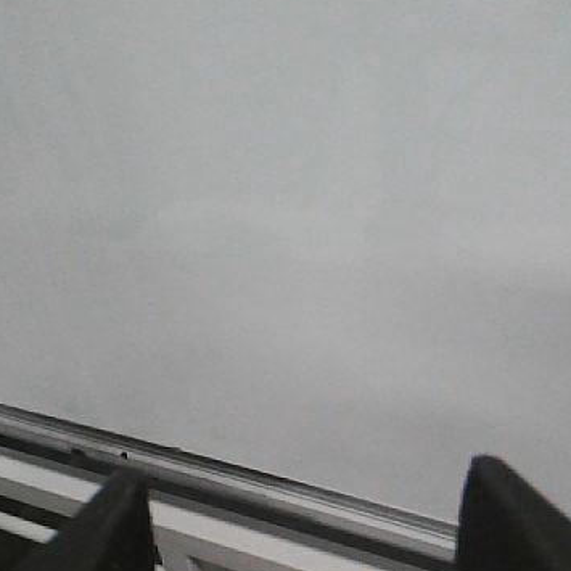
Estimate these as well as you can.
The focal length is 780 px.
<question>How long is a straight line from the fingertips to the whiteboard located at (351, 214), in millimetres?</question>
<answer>148</answer>
